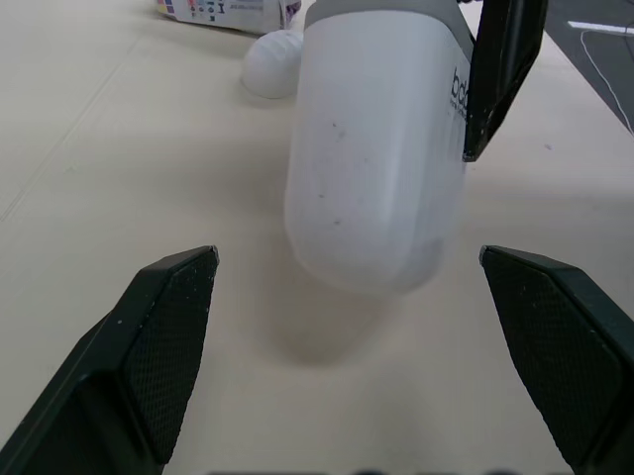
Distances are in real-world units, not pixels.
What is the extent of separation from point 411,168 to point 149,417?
7.2 centimetres

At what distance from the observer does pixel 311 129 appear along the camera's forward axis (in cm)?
9.5

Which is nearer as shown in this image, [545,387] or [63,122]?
[545,387]

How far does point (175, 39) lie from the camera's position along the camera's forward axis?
30.4 cm

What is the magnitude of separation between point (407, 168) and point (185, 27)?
30.6 cm

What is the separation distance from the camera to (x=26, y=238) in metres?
0.168

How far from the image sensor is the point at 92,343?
60 mm

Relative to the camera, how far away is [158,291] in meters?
0.070

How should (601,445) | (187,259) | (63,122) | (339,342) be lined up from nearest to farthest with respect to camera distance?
1. (601,445)
2. (187,259)
3. (339,342)
4. (63,122)

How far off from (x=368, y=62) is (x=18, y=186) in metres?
0.190

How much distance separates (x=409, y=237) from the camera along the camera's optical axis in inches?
3.55

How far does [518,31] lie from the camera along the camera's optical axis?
4.01 inches

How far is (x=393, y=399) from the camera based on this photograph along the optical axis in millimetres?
123

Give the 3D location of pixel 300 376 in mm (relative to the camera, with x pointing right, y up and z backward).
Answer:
(-6, -45, -128)

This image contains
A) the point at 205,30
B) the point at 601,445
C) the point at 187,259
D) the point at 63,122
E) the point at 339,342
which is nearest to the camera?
the point at 601,445

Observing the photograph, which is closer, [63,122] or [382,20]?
[382,20]

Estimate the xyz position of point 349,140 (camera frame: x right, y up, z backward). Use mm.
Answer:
(7, 23, -89)

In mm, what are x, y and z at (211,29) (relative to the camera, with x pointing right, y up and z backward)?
(-87, 173, -315)

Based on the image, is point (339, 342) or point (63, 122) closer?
point (339, 342)

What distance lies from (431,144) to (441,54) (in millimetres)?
26

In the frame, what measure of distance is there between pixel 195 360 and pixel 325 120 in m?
0.062

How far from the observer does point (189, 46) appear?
29.7cm

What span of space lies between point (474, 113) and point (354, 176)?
0.049 m
